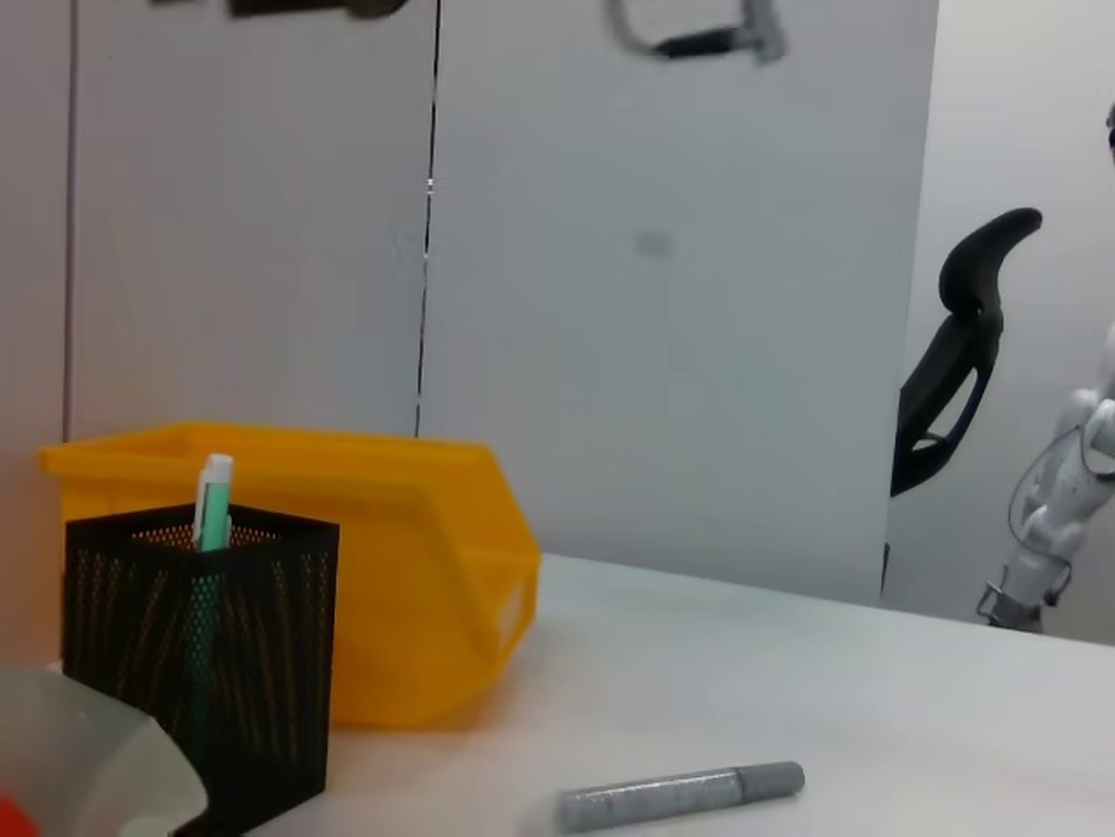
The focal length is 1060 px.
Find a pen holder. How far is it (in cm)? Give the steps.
Position in the image: (211, 640)
Edges: (64, 664), (330, 676)
Span in the image = √((330 − 64)² + (676 − 664)²) = 266 px
Actual span ≈ 9.7 cm
Distance = focal length × actual span ÷ span in the image = 1060 × 9.7 ÷ 266 = 38.7 cm
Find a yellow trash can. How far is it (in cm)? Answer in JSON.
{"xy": [439, 550], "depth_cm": 47.3}
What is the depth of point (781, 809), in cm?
44.8
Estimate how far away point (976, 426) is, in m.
2.477
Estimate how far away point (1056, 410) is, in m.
2.434
